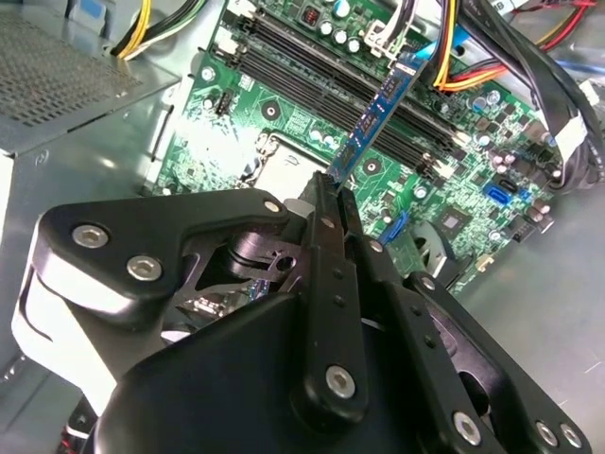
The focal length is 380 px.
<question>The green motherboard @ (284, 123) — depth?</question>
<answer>24 centimetres or so.</answer>
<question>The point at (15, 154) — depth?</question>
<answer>11 centimetres or so.</answer>
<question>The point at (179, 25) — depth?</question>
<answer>21 centimetres or so.</answer>
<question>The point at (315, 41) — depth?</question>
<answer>21 centimetres or so.</answer>
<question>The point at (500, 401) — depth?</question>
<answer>9 centimetres or so.</answer>
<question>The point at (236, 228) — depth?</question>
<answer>10 centimetres or so.</answer>
